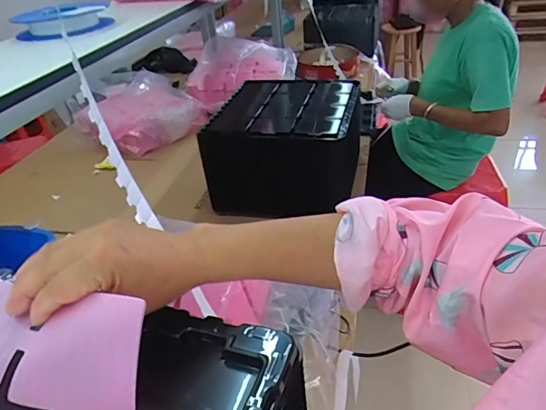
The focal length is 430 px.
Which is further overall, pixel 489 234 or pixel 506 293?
pixel 489 234

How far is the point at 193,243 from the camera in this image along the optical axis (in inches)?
12.08

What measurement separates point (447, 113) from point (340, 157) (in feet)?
1.648

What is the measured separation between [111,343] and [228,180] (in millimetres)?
851

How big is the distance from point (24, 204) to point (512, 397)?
134.7 cm

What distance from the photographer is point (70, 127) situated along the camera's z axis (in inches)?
60.13

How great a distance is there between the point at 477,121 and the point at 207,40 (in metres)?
1.225

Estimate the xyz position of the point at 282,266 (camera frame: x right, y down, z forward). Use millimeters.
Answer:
(7, 47, 327)

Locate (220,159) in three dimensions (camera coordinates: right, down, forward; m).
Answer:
(-0.128, -0.112, 1.050)

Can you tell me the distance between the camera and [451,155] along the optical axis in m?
1.375

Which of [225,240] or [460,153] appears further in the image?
[460,153]

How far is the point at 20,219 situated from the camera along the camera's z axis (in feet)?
4.018

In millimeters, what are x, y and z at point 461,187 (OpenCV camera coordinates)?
(652, -59, 1486)

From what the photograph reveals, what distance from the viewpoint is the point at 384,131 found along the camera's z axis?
1488 mm

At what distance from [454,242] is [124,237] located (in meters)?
0.230

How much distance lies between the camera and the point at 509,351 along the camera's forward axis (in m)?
0.251

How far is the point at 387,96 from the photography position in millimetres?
1423

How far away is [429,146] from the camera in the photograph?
54.91 inches

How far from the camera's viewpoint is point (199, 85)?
158.8 cm

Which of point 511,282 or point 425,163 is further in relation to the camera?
point 425,163

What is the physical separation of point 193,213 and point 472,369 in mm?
932

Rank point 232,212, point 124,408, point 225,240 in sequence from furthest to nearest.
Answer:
point 232,212 → point 225,240 → point 124,408

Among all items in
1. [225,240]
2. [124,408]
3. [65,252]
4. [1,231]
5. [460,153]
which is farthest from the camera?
[460,153]
